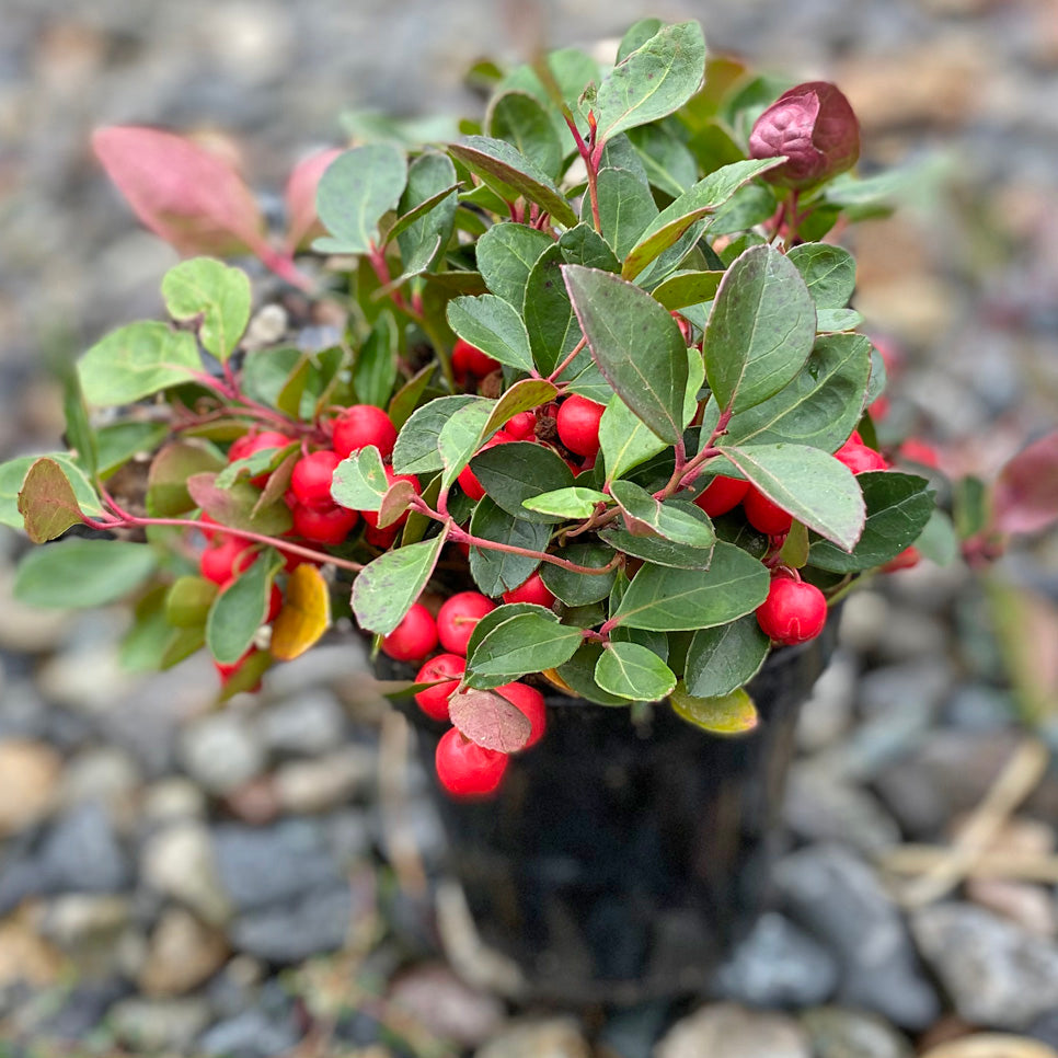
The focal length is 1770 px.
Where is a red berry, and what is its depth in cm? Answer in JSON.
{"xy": [468, 766], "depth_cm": 33.4}
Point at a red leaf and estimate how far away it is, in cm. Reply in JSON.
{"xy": [182, 190], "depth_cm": 40.8}
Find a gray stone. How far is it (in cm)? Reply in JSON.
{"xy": [859, 933], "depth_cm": 52.8}
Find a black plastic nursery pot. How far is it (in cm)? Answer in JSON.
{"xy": [625, 844], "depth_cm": 44.1}
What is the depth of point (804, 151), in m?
0.357
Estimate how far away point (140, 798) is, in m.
0.620
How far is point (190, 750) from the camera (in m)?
0.629
